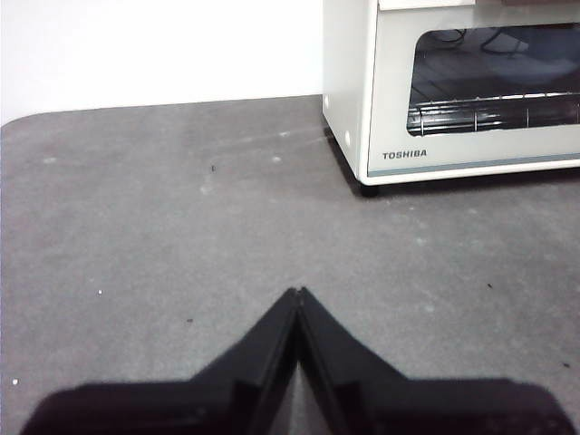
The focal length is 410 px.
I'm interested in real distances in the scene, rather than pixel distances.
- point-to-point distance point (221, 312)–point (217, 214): 5 in
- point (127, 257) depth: 14 in
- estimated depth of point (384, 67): 13 in
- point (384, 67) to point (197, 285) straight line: 9 in
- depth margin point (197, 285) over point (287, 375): 8 in
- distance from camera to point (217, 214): 16 in
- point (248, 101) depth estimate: 28 in
